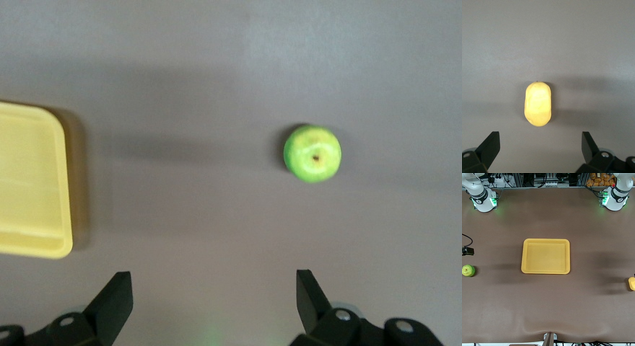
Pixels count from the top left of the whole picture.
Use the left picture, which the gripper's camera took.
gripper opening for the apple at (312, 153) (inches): 3.1
